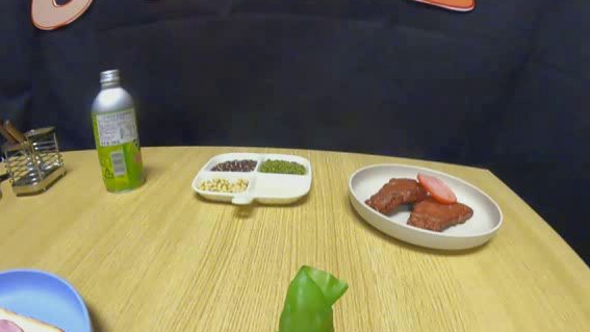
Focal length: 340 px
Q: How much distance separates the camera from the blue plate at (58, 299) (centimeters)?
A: Estimated at 22 cm.
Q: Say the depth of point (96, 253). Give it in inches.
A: The camera is 12 in from point (96, 253).
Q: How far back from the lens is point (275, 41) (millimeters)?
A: It's roughly 652 mm from the lens.
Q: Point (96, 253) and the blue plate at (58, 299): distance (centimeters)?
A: Roughly 10 cm.
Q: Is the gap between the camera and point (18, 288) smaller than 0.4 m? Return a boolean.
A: True
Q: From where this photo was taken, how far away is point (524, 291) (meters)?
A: The depth is 0.28 m.
